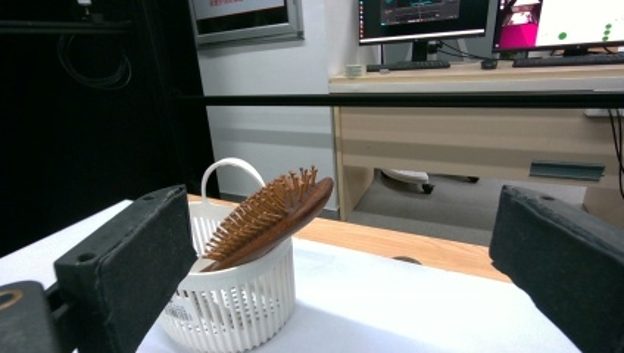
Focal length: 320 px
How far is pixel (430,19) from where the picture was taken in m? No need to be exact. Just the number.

1.5

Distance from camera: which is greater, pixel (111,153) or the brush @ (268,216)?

pixel (111,153)

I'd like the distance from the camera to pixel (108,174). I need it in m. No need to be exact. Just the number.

1.4

